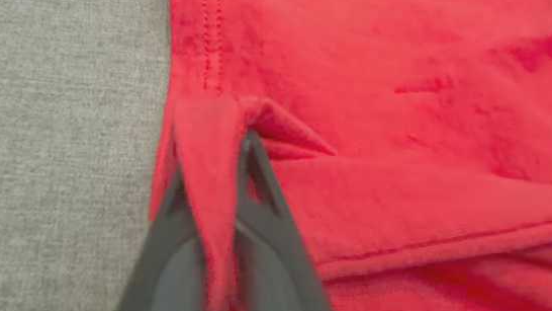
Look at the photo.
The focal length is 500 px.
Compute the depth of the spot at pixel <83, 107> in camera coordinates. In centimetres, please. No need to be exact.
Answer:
It's roughly 15 cm from the lens.
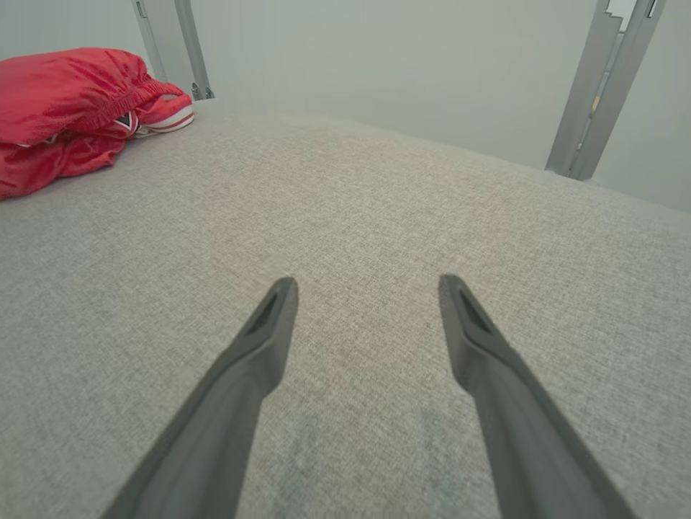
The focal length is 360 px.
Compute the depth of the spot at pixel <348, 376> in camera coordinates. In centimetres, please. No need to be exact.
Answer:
It's roughly 16 cm from the lens.
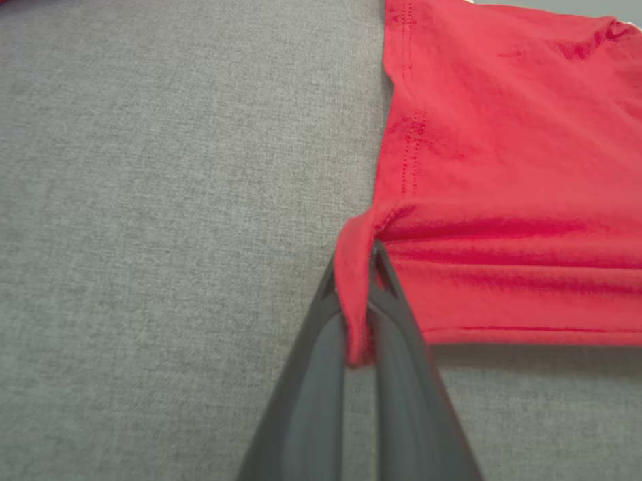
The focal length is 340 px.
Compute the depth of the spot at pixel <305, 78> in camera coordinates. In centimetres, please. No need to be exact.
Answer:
It's roughly 17 cm from the lens.
